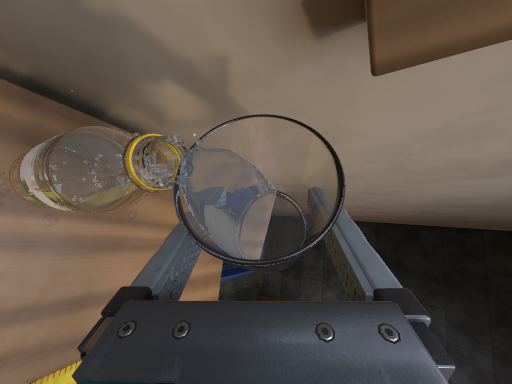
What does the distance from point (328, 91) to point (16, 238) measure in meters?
0.331

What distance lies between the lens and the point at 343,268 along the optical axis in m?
0.090

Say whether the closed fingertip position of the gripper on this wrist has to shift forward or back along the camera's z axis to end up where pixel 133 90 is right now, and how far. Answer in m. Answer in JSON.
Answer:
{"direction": "forward", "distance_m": 0.038}

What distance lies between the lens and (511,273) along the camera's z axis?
3.982 feet

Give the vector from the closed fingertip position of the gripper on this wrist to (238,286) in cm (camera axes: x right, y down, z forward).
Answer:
(-15.7, 80.6, 154.4)

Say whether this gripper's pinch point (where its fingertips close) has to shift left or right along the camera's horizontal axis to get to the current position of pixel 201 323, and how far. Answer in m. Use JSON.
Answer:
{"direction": "left", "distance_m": 0.021}

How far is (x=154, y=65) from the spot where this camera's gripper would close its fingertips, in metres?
0.146

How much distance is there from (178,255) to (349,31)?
16.5 cm

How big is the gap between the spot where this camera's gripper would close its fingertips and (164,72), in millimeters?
142

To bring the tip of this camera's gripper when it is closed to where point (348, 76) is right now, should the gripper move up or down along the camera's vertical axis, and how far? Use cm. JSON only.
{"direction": "up", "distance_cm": 9.8}

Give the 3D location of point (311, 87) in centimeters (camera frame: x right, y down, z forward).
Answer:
(4.9, -9.3, 17.6)

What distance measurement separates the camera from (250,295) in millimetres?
1865

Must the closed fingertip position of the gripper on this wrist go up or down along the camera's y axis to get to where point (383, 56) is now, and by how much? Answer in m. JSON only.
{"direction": "up", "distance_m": 0.070}

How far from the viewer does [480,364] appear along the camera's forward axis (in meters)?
1.209

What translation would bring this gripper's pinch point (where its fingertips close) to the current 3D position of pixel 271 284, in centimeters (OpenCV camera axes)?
(15.0, 92.8, 184.2)

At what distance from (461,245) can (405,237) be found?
11.99 inches

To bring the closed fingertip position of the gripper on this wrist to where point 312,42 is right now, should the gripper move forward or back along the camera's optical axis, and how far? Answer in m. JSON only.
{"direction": "back", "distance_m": 0.034}

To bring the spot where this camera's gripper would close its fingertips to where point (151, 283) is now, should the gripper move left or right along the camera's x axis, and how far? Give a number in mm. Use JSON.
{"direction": "left", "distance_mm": 49}

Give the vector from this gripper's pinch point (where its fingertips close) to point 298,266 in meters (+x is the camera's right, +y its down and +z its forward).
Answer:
(0.399, 0.706, 1.734)

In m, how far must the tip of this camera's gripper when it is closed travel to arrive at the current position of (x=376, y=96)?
0.137
